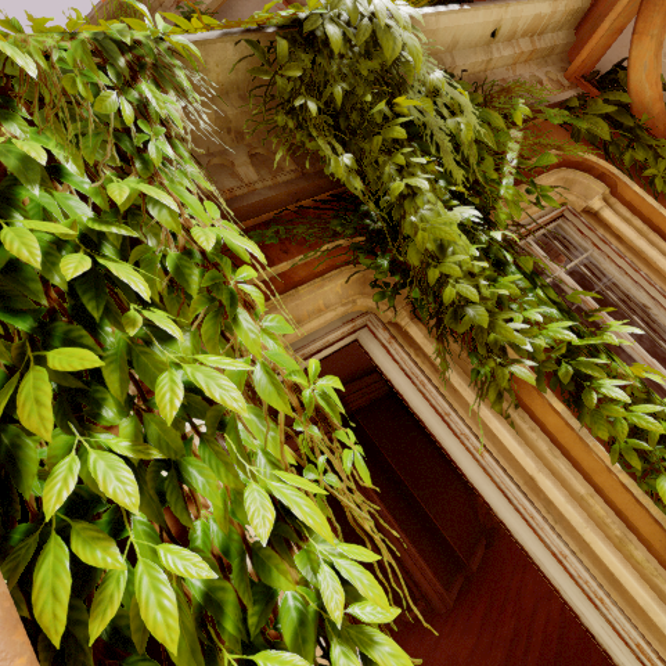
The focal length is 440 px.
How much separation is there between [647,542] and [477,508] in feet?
25.0

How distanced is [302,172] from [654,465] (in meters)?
2.21

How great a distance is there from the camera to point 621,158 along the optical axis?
152 inches

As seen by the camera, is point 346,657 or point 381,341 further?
point 381,341

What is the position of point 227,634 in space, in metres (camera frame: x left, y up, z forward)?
(0.27, -0.76, 1.08)

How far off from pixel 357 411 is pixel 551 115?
6.15m

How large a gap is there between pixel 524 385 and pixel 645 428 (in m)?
0.51

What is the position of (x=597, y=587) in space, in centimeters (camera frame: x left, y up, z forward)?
(-121, -118, 216)

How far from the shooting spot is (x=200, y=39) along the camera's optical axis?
1.88m

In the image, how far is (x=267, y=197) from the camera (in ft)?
7.25

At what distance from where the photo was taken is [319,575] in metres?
1.17

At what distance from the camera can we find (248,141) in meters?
2.30

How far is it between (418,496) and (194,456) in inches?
300

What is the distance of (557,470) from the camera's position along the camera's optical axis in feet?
7.38

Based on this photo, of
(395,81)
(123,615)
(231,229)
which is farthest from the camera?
(395,81)

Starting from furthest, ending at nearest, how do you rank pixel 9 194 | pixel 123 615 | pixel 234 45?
pixel 234 45
pixel 9 194
pixel 123 615

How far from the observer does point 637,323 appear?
345cm

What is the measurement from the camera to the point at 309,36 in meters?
2.18

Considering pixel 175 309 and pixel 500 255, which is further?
pixel 500 255

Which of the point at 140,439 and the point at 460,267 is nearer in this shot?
the point at 140,439

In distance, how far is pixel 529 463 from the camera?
2.24 meters

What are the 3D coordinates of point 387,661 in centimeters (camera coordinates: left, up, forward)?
(-13, -85, 115)

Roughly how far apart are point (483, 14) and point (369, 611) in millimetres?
3487
